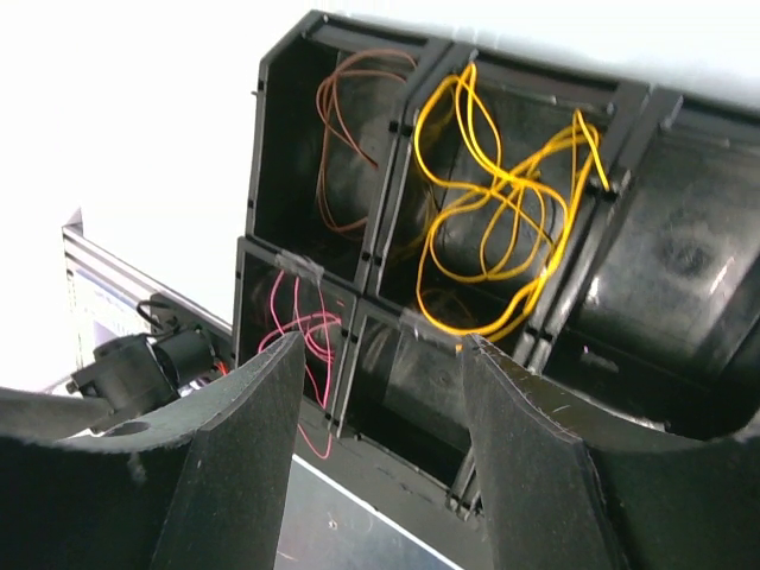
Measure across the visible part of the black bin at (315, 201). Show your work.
Physical size ≈ 17.6 cm
Edge pixels: (286, 250), (365, 23)
Apparent size = sqrt((365 - 286)^2 + (250 - 23)^2) = 240 px
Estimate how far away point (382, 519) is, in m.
0.52
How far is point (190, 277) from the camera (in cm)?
56.7
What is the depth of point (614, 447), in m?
0.06
